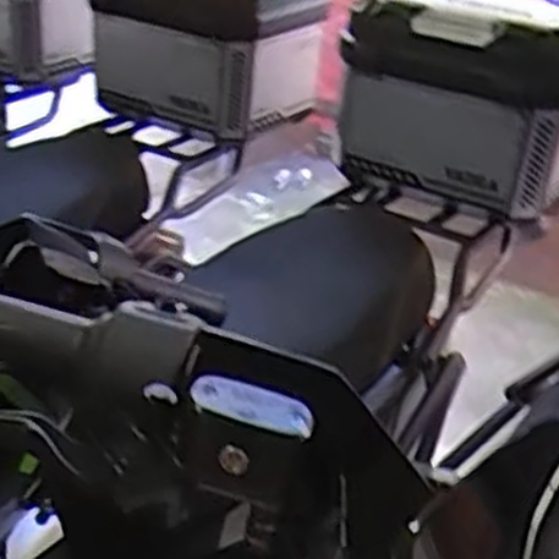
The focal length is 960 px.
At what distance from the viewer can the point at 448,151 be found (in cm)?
160.8

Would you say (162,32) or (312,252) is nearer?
(312,252)

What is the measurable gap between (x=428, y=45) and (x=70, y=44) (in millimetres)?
1070

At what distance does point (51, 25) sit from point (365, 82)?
98.6cm

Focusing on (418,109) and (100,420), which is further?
(418,109)

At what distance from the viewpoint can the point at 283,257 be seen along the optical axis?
1448 millimetres

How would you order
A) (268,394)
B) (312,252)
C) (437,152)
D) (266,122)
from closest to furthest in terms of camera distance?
1. (268,394)
2. (312,252)
3. (437,152)
4. (266,122)

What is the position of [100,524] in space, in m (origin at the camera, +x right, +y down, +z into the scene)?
(-0.233, 0.319, 1.225)

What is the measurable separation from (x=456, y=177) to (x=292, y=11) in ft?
1.781

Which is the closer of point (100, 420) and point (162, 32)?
point (100, 420)

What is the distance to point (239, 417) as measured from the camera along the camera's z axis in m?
0.401

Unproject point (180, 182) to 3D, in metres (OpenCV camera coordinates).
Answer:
(-0.191, -0.185, 1.846)

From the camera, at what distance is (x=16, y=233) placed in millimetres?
777

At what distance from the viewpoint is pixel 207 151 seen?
188.6 centimetres

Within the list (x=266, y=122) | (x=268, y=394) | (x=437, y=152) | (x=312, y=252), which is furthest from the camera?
(x=266, y=122)

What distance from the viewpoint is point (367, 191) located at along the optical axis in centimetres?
180.1

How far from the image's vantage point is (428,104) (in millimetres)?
1593

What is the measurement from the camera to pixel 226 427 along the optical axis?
0.402 metres

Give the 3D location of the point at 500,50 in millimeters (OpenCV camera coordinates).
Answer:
(342, -353, 1531)

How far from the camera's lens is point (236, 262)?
1.427 m

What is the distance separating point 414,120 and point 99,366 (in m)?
1.237

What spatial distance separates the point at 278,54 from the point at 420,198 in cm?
44.2

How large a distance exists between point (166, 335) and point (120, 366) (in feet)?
0.098
